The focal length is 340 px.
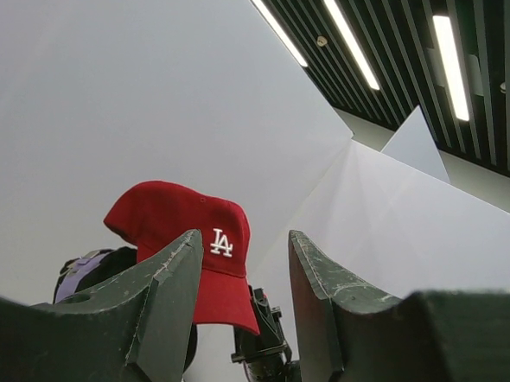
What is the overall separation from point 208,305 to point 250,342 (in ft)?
0.42

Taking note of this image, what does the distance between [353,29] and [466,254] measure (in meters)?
2.44

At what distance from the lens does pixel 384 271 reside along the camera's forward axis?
885 millimetres

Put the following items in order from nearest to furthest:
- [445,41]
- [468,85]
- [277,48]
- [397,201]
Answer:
[277,48] → [397,201] → [445,41] → [468,85]

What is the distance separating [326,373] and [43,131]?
687 millimetres

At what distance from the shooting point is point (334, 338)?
0.06 metres

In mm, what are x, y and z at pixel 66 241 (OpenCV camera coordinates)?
(-408, 110, 730)

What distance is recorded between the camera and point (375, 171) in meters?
1.00

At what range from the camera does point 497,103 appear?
2.40 m

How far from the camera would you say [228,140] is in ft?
2.78

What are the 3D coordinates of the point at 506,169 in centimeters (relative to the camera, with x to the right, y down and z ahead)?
(231.6, -19.4, 307.9)

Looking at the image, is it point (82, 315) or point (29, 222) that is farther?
point (29, 222)

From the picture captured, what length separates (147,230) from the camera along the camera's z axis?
1.369 feet

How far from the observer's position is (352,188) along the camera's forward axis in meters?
1.03

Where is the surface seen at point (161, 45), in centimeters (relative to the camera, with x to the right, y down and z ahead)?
(-18.0, -28.0, 65.7)

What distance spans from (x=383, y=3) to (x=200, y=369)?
2.39m

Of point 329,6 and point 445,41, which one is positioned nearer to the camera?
point 445,41

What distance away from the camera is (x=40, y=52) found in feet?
1.83

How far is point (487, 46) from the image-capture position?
2.00m

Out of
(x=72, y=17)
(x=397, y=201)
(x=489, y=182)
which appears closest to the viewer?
(x=72, y=17)

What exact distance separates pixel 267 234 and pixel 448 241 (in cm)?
51.6

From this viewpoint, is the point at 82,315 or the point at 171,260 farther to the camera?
the point at 171,260

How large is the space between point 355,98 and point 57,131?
353.5 cm
